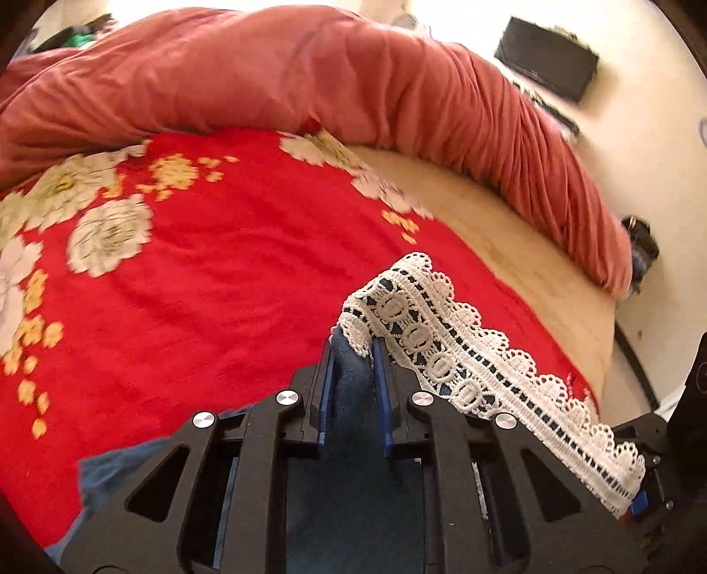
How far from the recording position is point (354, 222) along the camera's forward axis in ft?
0.975

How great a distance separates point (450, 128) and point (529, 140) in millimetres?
187

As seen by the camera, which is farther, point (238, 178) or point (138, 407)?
point (238, 178)

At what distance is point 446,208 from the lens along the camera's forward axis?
0.425m

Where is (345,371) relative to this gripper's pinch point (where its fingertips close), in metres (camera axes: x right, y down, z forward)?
(-0.003, 0.006, -0.011)

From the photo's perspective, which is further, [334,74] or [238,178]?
[334,74]

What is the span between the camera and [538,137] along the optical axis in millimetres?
434

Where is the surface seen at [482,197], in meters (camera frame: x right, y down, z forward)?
(0.286, -0.187, 0.534)

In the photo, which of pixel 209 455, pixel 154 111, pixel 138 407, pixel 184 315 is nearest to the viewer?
pixel 209 455

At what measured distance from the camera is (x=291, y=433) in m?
0.067

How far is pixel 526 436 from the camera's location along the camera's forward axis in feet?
0.185

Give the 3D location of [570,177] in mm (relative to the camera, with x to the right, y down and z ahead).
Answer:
(477, -230, 421)

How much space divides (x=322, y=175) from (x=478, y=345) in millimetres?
301

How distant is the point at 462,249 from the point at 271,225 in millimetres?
236

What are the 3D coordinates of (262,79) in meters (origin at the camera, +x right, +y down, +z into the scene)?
(-0.147, -0.329, 0.335)

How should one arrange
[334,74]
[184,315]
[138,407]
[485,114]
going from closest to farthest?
1. [138,407]
2. [184,315]
3. [334,74]
4. [485,114]

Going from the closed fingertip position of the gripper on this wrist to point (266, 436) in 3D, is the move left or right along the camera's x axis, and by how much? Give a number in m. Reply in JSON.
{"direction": "left", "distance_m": 0.023}

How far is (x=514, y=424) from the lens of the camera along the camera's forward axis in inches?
2.46

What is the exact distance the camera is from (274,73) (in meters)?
0.346

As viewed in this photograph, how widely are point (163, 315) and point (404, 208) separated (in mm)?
301

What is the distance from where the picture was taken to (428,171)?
53.2 centimetres

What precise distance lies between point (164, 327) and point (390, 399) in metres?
0.173

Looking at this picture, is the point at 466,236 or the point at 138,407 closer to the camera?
the point at 138,407

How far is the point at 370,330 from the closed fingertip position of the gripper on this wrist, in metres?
0.014

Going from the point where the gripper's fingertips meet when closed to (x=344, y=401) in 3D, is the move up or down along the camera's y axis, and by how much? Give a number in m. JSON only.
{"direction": "down", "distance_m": 0.019}

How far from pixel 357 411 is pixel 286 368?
3.17 inches

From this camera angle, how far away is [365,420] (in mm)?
115
